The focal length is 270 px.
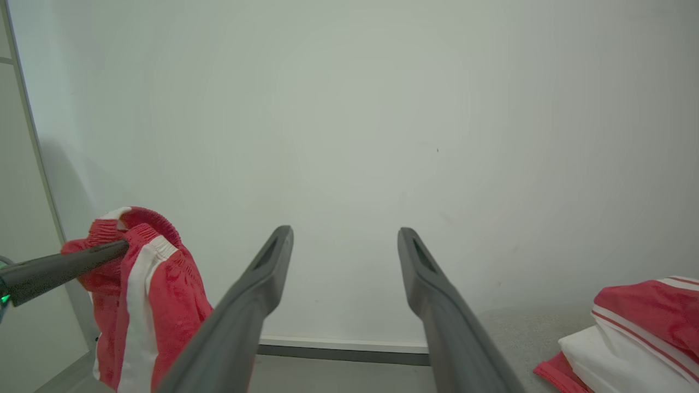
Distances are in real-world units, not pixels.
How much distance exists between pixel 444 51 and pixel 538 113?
23.7 centimetres

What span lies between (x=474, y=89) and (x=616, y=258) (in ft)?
1.674

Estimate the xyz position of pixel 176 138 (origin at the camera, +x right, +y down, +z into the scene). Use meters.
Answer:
(-0.456, -0.214, 0.707)

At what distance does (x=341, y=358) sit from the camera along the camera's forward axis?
78.8 cm

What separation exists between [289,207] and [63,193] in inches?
31.09

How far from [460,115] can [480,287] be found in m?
0.418

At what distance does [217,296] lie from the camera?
0.808 metres

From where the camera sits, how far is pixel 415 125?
592mm

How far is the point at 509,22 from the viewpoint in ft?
1.660

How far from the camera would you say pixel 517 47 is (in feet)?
1.691

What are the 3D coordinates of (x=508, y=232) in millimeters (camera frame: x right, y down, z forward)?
(381, 33, 614)

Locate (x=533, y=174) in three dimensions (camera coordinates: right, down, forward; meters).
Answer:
(0.412, -0.096, 0.571)

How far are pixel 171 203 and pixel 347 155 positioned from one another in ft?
1.745

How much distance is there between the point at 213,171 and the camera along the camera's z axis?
2.334ft

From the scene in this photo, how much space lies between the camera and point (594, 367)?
0.796 feet

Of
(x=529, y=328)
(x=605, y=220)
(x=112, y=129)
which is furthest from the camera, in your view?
(x=112, y=129)

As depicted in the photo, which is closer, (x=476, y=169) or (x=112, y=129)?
(x=476, y=169)

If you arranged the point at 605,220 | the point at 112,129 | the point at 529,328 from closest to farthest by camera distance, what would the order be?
the point at 529,328
the point at 605,220
the point at 112,129

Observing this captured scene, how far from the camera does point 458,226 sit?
0.632 metres

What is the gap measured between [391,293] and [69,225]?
3.517 ft

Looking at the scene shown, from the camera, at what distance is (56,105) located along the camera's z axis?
750mm

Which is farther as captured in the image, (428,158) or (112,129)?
(112,129)

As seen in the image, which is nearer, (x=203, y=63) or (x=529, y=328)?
(x=529, y=328)
